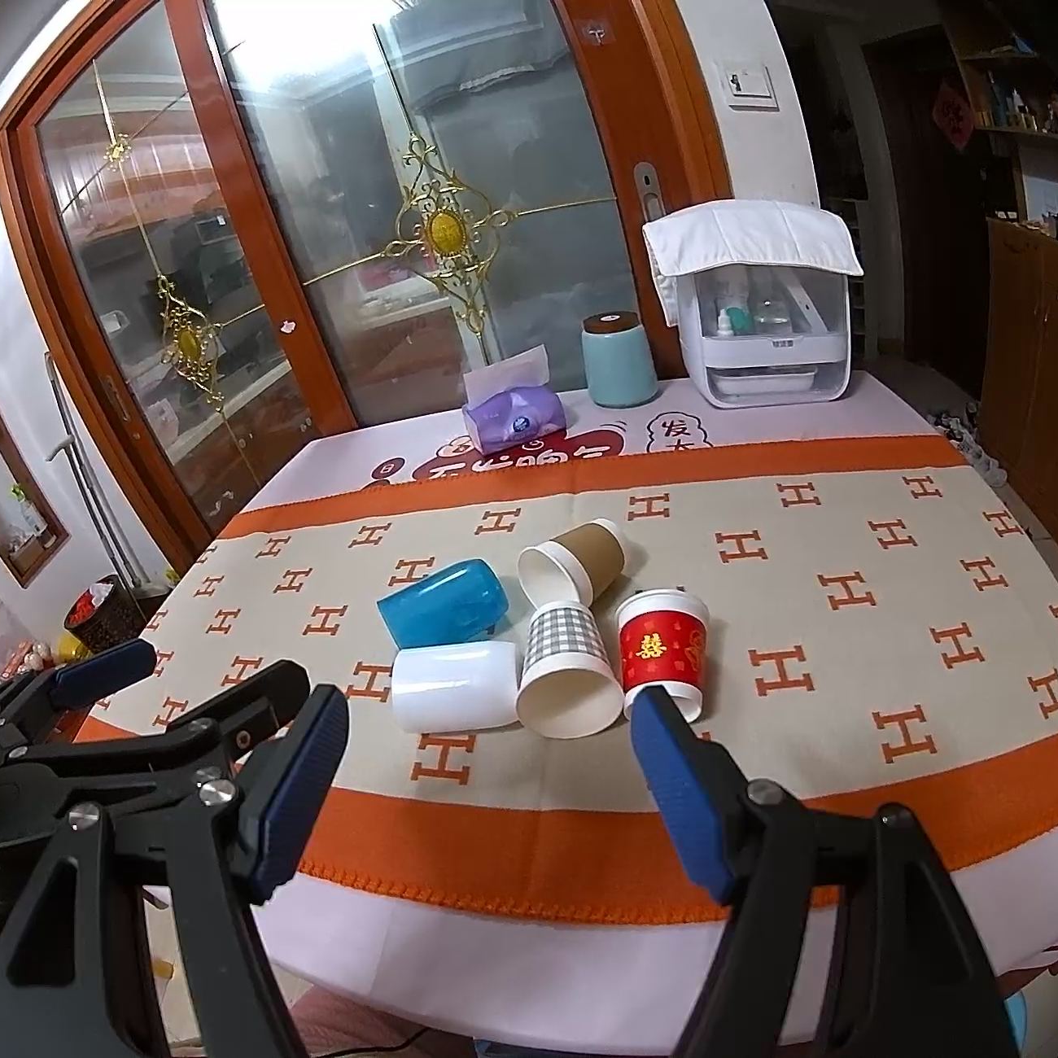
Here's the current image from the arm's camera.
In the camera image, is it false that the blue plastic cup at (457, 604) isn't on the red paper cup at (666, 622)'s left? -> yes
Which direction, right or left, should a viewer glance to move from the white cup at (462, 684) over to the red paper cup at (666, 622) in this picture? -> right
